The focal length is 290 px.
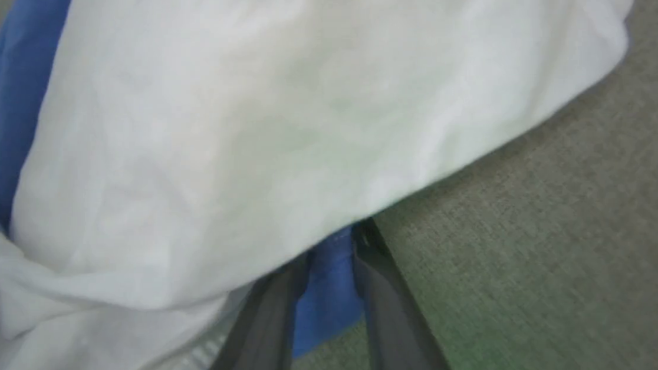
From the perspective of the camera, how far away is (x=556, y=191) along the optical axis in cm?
8.8

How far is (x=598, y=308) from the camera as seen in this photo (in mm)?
84

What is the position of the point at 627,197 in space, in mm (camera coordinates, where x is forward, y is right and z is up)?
(86, 92, -4)

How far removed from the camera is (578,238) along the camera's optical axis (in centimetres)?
8.6

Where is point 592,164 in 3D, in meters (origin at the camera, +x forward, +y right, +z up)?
(0.088, 0.082, 0.006)

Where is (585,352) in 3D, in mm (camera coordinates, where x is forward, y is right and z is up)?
(83, 75, -49)

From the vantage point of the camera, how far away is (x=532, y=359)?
0.085 metres

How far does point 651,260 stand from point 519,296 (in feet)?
0.139

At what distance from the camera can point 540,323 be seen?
0.085 meters

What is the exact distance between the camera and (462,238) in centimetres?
8.9

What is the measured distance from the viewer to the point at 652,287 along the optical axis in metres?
0.083

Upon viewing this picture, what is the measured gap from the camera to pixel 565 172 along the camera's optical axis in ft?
0.288

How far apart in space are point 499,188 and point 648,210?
47mm

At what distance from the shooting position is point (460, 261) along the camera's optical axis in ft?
0.290

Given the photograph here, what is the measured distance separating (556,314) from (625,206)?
0.040 m

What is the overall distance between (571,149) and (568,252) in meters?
0.032

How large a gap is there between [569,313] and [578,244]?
20 mm

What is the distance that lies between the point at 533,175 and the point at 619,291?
42 mm
